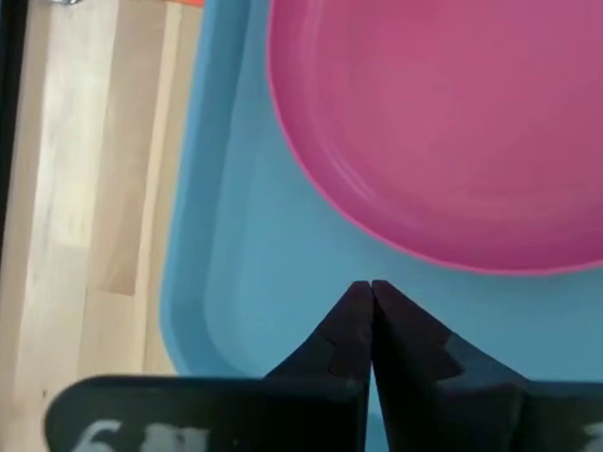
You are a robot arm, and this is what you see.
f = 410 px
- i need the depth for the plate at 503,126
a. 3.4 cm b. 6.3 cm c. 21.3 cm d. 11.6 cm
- c. 21.3 cm
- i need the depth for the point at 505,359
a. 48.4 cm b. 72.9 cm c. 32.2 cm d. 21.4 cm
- d. 21.4 cm
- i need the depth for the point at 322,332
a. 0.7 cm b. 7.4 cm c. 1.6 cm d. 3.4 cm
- b. 7.4 cm
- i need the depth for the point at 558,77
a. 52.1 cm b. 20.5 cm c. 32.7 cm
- b. 20.5 cm
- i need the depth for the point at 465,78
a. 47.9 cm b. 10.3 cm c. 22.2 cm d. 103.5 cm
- c. 22.2 cm
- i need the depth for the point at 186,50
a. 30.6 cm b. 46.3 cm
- a. 30.6 cm
